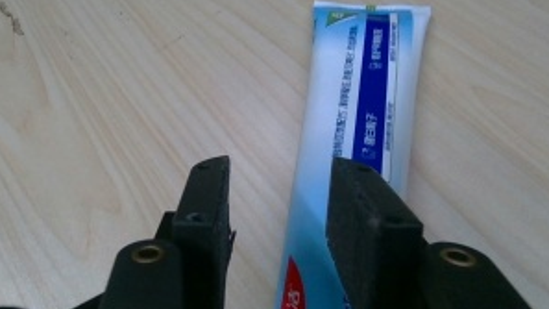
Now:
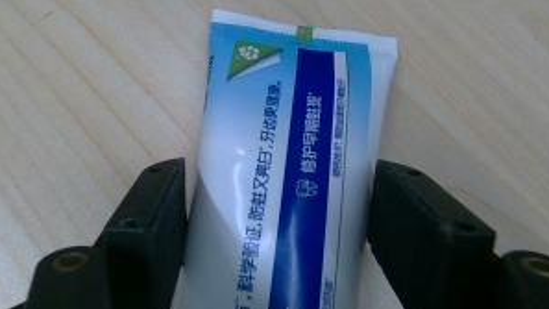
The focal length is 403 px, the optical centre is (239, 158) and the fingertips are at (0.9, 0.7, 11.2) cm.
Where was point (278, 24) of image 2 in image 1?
[354, 5]
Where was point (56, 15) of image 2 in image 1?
[223, 12]
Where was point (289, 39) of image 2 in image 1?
[361, 10]
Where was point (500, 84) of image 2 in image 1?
[506, 30]
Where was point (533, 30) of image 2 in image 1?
out of view
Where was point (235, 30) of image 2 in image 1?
[328, 8]
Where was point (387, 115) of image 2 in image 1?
[426, 49]
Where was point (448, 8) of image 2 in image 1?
out of view
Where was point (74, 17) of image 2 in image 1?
[233, 12]
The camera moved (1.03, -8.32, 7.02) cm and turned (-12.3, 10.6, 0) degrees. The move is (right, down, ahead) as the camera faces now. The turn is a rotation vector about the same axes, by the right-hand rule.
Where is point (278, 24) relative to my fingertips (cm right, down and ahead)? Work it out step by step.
Match in image 1: (354, 5)
Lens distortion: small
With the camera's turn undone = (354, 5) rotated by (12.3, -10.6, 0) degrees = (285, -96)
Disparity in y = -96 - 24 = -120 px
Pixels from centre = -96 - 158 = -254 px
Depth = (focal length · move down - pixels from centre · move ahead) / disparity = (403 · (-8.32) - (-254) · 7.02) / (-120) = (-3352.96 - (-1783.08)) / (-120) = -1569.88 / (-120) = 13.1 cm
Right of the camera = (x - centre x) · depth / focal length = (278 - 239) · 13.1 / 403 = 1.3 cm
Down from the camera = (y - centre y) · depth / focal length = (24 - 158) · 13.1 / 403 = -4.4 cm
Offset = (right, down, depth) - fingertips = (1.3, -4.4, 13.1) - (0.9, 0.7, 11.2) = (0.4, -5.1, 1.9) cm
Between the fingers? no
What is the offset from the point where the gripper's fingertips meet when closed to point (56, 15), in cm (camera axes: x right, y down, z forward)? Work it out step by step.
Match in image 1: (223, 12)
Lens distortion: small
With the camera's turn undone = (223, 12) rotated by (12.3, -10.6, 0) degrees = (140, -102)
Disparity in y = -102 - 15 = -117 px
Pixels from centre = -102 - 158 = -260 px
Depth = (focal length · move down - pixels from centre · move ahead) / disparity = (403 · (-8.32) - (-260) · 7.02) / (-117) = (-3352.96 - (-1825.2)) / (-117) = -1527.76 / (-117) = 13.1 cm
Right of the camera = (x - centre x) · depth / focal length = (56 - 239) · 13.1 / 403 = -5.9 cm
Down from the camera = (y - centre y) · depth / focal length = (15 - 158) · 13.1 / 403 = -4.6 cm
Offset = (right, down, depth) - fingertips = (-5.9, -4.6, 13.1) - (0.9, 0.7, 11.2) = (-6.8, -5.3, 1.9) cm
Between the fingers? no
